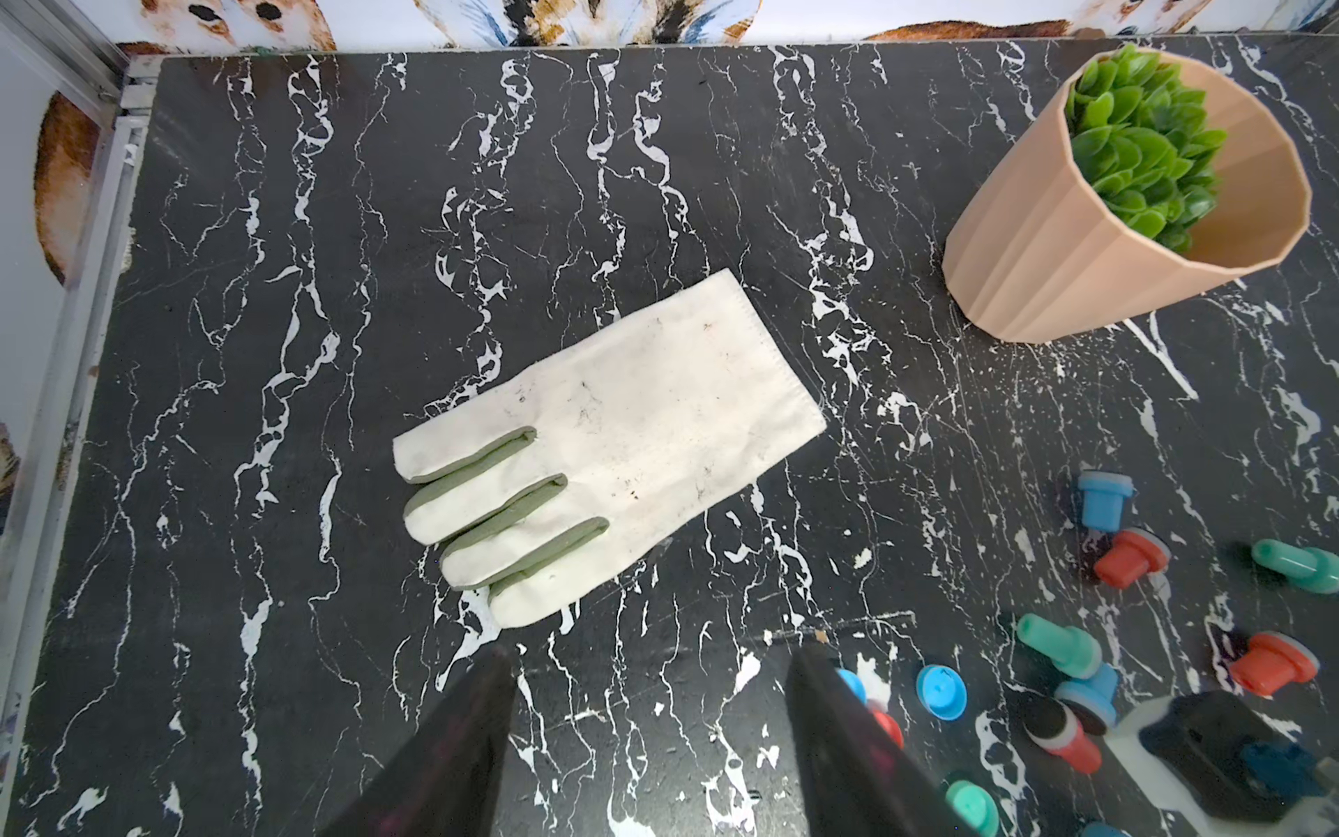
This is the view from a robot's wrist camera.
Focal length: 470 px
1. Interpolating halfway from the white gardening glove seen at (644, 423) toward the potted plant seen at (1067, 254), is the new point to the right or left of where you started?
Right.
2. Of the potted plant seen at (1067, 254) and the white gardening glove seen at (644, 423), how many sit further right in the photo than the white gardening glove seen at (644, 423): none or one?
One.
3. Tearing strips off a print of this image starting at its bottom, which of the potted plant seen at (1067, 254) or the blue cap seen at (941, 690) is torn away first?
The blue cap.
